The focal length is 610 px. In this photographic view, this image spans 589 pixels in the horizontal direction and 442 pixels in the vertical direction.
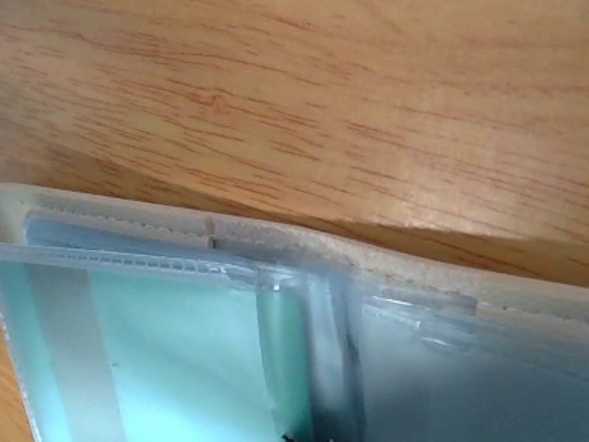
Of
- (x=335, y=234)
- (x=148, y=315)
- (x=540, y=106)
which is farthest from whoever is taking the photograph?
(x=148, y=315)

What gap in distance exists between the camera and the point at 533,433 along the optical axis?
0.233 feet

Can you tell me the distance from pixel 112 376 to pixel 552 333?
80mm

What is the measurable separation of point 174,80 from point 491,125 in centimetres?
4.8

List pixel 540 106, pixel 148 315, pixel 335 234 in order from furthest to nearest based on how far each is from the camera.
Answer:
pixel 148 315 > pixel 335 234 > pixel 540 106

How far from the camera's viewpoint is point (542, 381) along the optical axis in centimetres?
6.9

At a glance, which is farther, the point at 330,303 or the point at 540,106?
the point at 330,303

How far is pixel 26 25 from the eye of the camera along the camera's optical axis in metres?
0.107

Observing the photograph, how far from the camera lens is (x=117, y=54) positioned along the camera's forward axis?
9.6cm

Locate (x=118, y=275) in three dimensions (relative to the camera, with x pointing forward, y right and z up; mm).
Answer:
(104, -30, -9)

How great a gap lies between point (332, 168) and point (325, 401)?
3.4 cm

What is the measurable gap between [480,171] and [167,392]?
6.8 cm

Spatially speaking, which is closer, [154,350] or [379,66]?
[379,66]

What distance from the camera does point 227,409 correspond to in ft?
0.322

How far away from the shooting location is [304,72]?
0.253ft

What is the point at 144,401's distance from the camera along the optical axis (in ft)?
0.361

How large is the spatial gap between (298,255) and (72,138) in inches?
1.99

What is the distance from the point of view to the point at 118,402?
11.5 cm

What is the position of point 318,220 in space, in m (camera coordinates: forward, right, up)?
(0.083, 0.003, 0.000)

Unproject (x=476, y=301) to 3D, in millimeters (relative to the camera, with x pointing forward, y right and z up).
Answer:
(71, 22, -10)

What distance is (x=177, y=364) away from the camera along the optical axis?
0.333 ft

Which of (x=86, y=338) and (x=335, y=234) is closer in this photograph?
(x=335, y=234)
